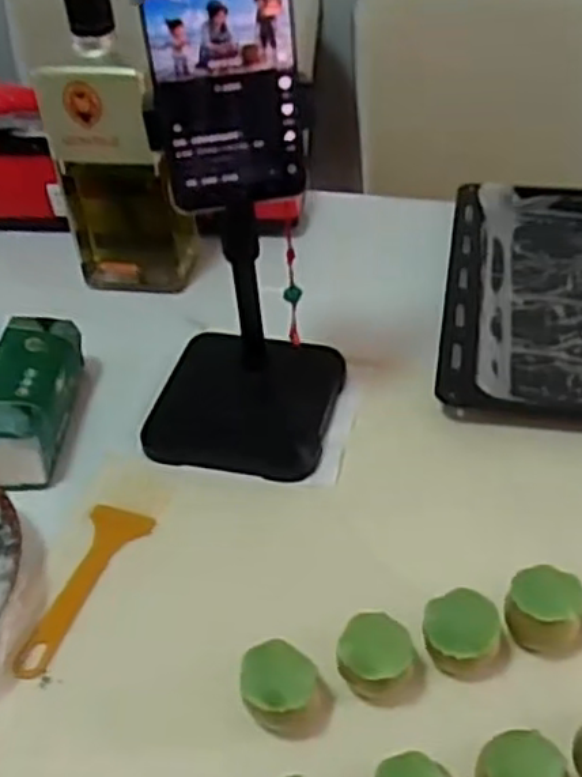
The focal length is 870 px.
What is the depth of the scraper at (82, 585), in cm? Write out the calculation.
Opposite edges: (139, 513), (16, 674)
Real span ~ 12.2 cm
Span in pixels = sqrt((139 - 16)**2 + (674 - 513)**2) = 203 px
Depth = focal length * real span / span in pixels = 870 * 12.2 / 203 = 52.3 cm
